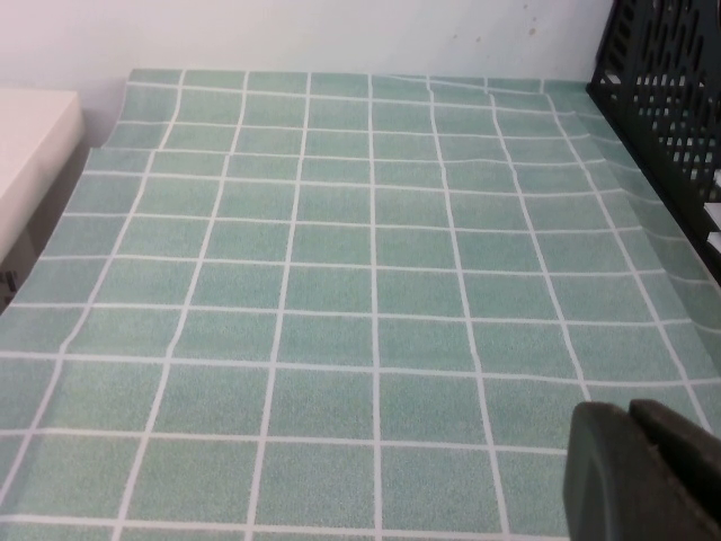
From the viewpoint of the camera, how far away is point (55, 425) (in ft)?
0.957

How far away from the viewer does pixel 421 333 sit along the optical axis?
0.347m

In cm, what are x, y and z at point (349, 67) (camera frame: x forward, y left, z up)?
(57.9, 1.1, 17.8)

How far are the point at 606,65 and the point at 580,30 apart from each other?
0.037m

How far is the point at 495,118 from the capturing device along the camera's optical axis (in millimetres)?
542

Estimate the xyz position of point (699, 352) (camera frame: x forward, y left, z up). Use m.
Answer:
(0.343, -0.166, -0.036)

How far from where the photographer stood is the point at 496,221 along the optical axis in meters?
0.430

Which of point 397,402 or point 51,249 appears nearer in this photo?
point 397,402

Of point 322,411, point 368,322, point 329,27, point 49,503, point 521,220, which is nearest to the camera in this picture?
point 49,503

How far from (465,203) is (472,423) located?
18.3 centimetres

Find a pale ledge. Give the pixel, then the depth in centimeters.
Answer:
(29, 145), 46.9 centimeters

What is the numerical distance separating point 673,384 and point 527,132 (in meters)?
0.259

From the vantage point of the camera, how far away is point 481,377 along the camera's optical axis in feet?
1.067

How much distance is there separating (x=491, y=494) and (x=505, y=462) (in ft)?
0.056

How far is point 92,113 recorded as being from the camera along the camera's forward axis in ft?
1.926

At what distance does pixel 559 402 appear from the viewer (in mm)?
315

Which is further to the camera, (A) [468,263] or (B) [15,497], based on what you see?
(A) [468,263]

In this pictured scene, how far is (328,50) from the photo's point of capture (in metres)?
0.567
